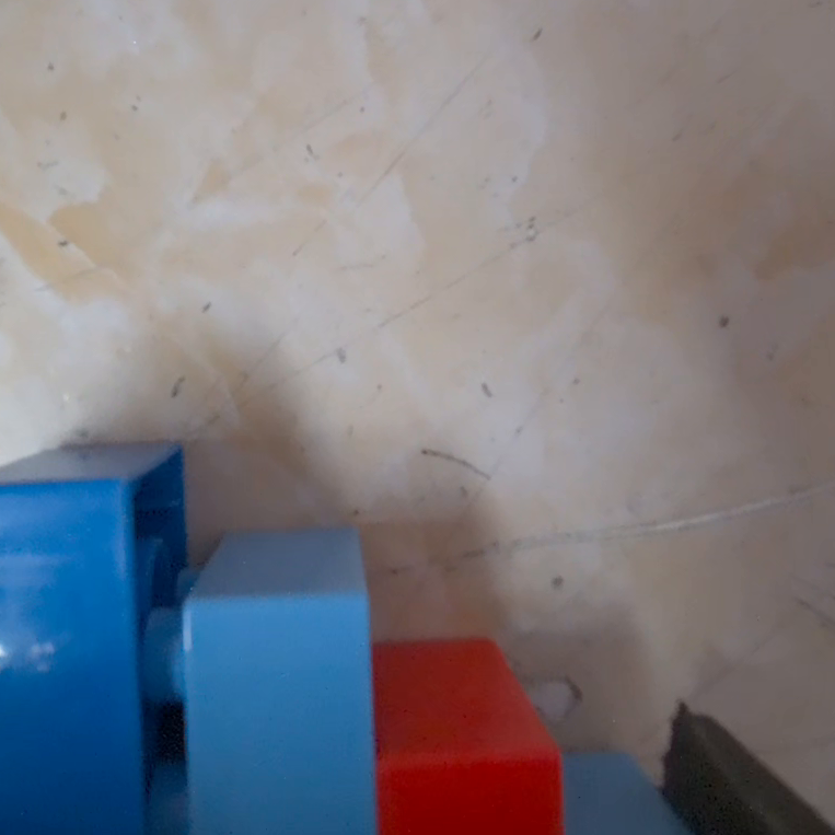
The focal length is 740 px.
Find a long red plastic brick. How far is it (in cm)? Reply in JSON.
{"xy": [470, 761], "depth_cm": 7.1}
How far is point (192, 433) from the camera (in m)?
0.107
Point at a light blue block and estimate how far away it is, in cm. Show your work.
Position in the image: (273, 614)
Endpoints: (188, 787), (374, 780)
Size in pixels = sqrt((374 - 188)^2 + (787 - 780)^2) = 186 px
Physical size: about 1.8 cm
Distance from the camera = focal length * physical size / size in pixels = 740 * 1.8 / 186 = 7.2 cm
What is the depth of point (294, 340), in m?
0.108
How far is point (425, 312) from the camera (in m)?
0.108
